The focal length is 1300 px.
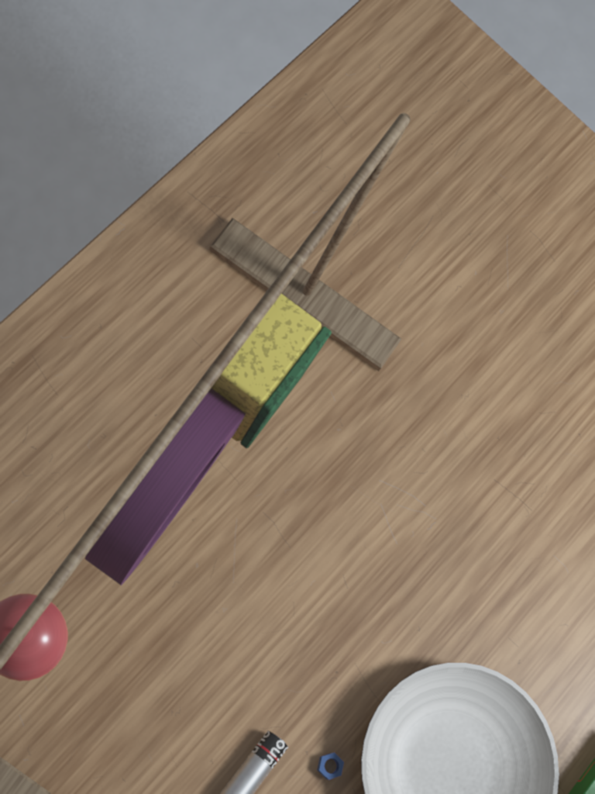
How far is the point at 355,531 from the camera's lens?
3.156 ft

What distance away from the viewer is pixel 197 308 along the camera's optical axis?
986 mm

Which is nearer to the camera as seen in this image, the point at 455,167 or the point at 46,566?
the point at 46,566

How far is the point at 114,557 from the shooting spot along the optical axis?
26.55 inches

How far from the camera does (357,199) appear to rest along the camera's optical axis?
826 millimetres

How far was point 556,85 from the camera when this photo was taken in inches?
83.82

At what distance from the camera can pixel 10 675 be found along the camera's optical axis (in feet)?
2.084

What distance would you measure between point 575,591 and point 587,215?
310mm

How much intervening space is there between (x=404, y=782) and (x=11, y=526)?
1.082 ft

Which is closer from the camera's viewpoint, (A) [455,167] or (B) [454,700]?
(B) [454,700]

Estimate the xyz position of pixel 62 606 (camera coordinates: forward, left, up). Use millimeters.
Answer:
(908, 164, -146)

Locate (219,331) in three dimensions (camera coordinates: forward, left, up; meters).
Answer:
(0.984, 0.059, 0.049)

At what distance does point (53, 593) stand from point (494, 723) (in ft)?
1.417

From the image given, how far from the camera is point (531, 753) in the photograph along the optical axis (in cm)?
92.6

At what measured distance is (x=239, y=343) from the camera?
671mm

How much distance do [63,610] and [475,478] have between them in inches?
12.65

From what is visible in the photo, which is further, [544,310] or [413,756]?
[544,310]
